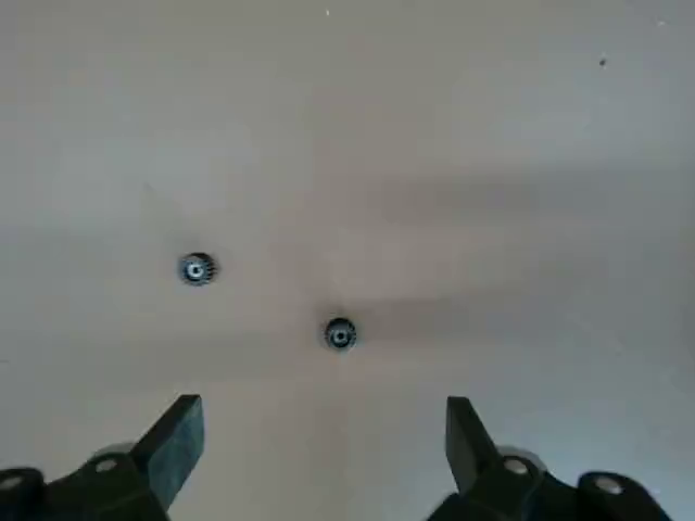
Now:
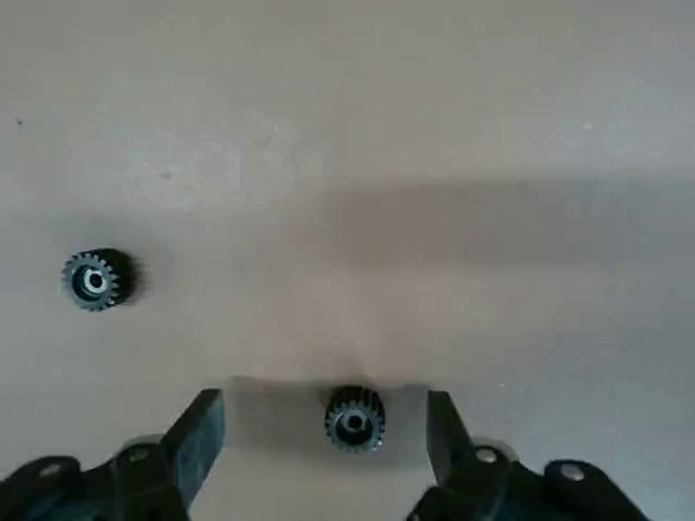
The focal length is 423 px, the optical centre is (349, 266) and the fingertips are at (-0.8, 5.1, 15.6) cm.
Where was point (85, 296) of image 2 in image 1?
[191, 279]
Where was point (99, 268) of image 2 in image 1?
[199, 263]
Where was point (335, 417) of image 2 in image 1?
[330, 333]
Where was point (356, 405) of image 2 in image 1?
[341, 327]
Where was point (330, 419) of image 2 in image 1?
[328, 334]
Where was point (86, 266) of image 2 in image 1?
[191, 262]
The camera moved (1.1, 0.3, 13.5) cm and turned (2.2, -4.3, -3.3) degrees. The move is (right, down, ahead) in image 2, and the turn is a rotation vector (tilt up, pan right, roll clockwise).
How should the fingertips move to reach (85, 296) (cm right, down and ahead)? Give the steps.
Same point in image 1: (191, 279)
Lens distortion: small
Corrected for the turn = (191, 279) rotated by (-2.2, 4.3, 3.3) degrees = (225, 287)
Parallax in x = 225 − 85 = 140 px
Pixels from centre = 225 − 349 = -124 px
Depth = (focal length × move right − pixels from centre × move ahead) / parallax = (423 × 1.1 − (-124) × 13.5) / 140 = (465.3 − (-1674)) / 140 = 2139.3 / 140 = 15.3 cm
Right of the camera ≈ -9.7 cm
Down from the camera ≈ 1.1 cm
From the fingertips = (right, down, depth) − fingertips = (-9.7, 1.1, 15.3) − (-0.8, 5.1, 15.6) = (-8.9, -4.0, -0.3) cm
Between the fingers? no
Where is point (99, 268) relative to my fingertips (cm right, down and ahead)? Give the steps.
Same point in image 1: (199, 263)
Lens distortion: small
Corrected for the turn = (199, 263) rotated by (-2.2, 4.3, 3.3) degrees = (234, 272)
Parallax in x = 234 − 99 = 135 px
Pixels from centre = 234 − 349 = -115 px
Depth = (focal length × move right − pixels from centre × move ahead) / parallax = (423 × 1.1 − (-115) × 13.5) / 135 = (465.3 − (-1552.5)) / 135 = 2017.8 / 135 = 14.9 cm
Right of the camera = (x − centre x) × depth / focal length = (99 − 349) × 14.9 / 423 = -8.8 cm
Down from the camera = (y − centre y) × depth / focal length = (268 − 266) × 14.9 / 423 = 0.1 cm
From the fingertips = (right, down, depth) − fingertips = (-8.8, 0.1, 14.9) − (-0.8, 5.1, 15.6) = (-8.0, -5.0, -0.7) cm
Between the fingers? no
